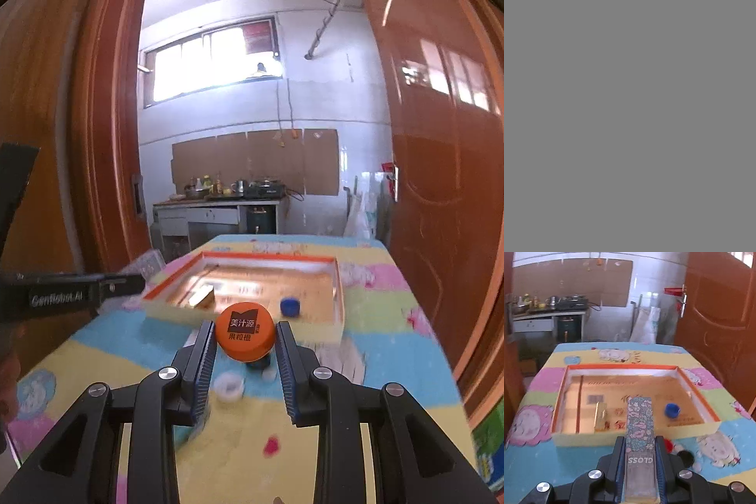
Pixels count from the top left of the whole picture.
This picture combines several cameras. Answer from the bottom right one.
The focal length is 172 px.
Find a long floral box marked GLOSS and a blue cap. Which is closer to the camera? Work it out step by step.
Long floral box marked GLOSS: pixel (640, 422), depth ≈ 12.2 cm
Blue cap: pixel (672, 410), depth ≈ 34.1 cm
Compare the depths: 12.2 < 34.1
Closer: long floral box marked GLOSS
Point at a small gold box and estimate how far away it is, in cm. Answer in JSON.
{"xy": [601, 415], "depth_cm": 29.0}
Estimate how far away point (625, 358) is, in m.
0.553
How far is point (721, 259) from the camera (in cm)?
62.5
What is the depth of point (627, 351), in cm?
60.4
